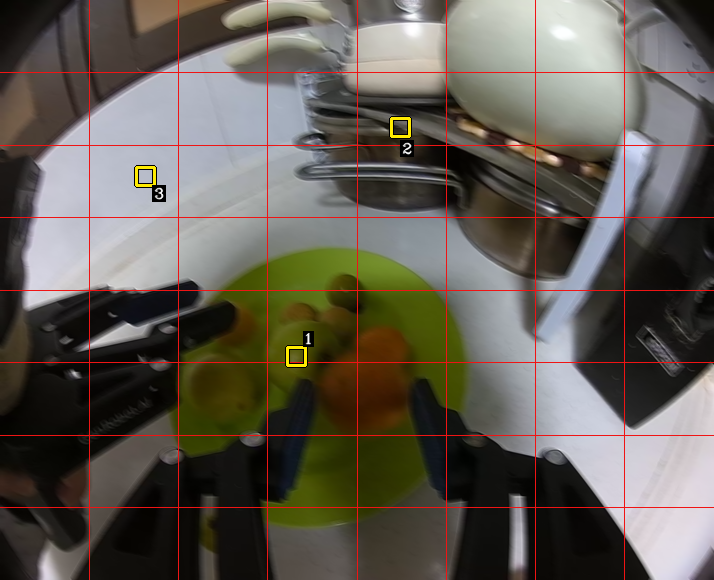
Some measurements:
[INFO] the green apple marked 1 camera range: 0.15 m
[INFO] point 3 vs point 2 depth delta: 0.07 m
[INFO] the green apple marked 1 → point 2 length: 0.22 m
